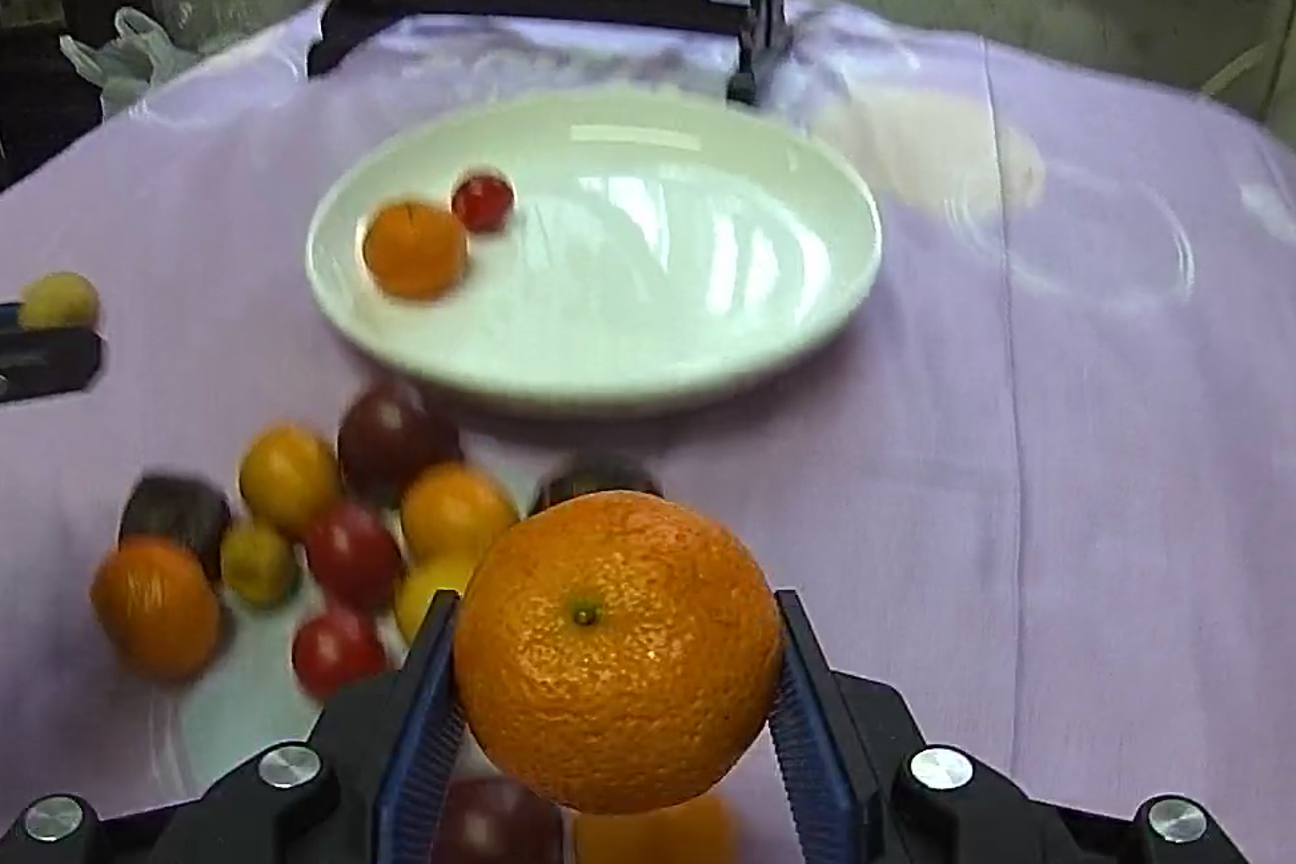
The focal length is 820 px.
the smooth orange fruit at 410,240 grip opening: 4.6 centimeters
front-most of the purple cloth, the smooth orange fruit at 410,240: the purple cloth
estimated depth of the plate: 37.8 centimeters
